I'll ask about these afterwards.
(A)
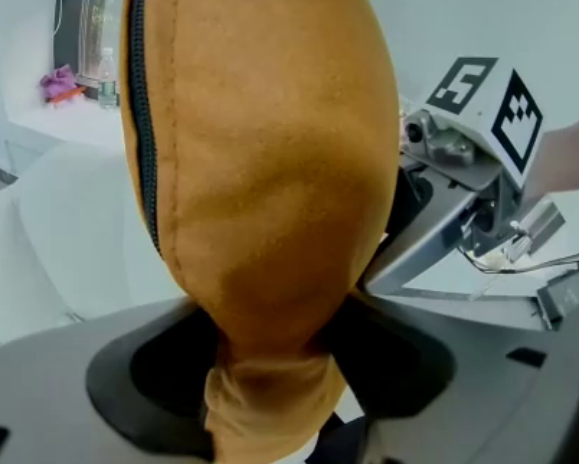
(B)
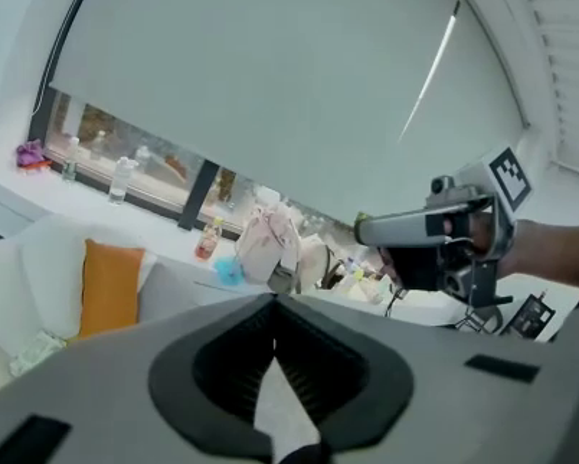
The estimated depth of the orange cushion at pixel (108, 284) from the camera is 54.8 cm.
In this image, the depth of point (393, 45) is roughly 81.9 cm.
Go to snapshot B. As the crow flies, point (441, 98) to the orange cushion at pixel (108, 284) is 183.8 cm.
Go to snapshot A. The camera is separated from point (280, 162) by 5.8 cm.
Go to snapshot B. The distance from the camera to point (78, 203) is 71.6 cm.
